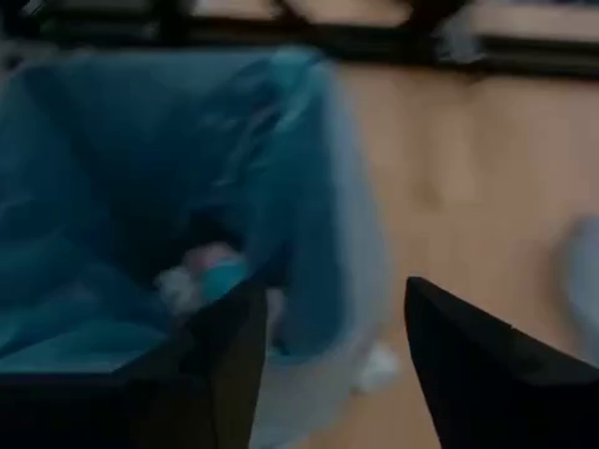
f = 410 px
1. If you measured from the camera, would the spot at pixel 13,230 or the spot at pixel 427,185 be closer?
The spot at pixel 13,230
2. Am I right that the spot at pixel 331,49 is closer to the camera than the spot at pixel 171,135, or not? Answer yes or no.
No
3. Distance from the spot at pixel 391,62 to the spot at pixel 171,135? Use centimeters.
~44.6 cm
